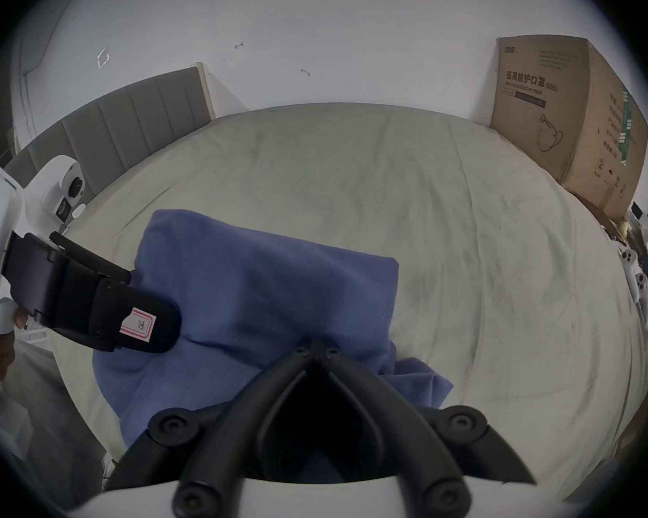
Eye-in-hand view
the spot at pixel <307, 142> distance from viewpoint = 37 centimetres
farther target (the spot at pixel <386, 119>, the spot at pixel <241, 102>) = the spot at pixel <241, 102>
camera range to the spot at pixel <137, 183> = 37 centimetres
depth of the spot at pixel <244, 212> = 23 centimetres
